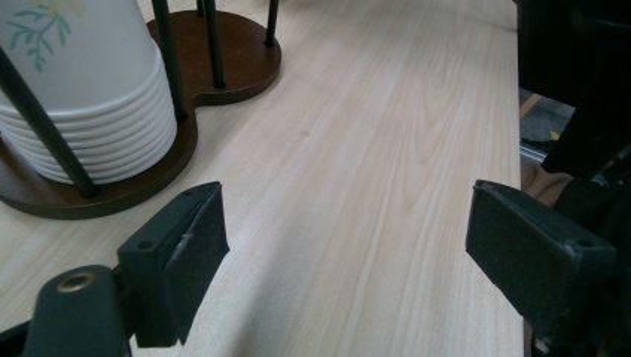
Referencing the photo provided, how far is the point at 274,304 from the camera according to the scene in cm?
14.7

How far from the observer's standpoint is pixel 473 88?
0.287m

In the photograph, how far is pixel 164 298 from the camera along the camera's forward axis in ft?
0.209

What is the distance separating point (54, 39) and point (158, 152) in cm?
7.0

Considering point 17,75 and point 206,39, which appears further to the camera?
point 206,39

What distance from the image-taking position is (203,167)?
186 millimetres

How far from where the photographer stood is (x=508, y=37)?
0.365 m

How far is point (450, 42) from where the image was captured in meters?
0.332

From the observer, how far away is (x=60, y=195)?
0.492 ft

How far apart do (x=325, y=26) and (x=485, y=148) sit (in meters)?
0.183

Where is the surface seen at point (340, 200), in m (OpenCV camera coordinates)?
(0.015, 0.013, 0.188)

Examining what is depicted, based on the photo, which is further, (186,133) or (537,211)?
(186,133)

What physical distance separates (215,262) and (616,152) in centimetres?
50.8

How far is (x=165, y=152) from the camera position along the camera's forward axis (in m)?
0.174

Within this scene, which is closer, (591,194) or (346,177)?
(346,177)

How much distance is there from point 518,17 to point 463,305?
41.7 cm

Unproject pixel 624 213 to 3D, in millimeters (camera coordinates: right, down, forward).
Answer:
(253, 29, 261)

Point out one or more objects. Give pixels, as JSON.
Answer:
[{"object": "cup holder", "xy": [223, 70]}]
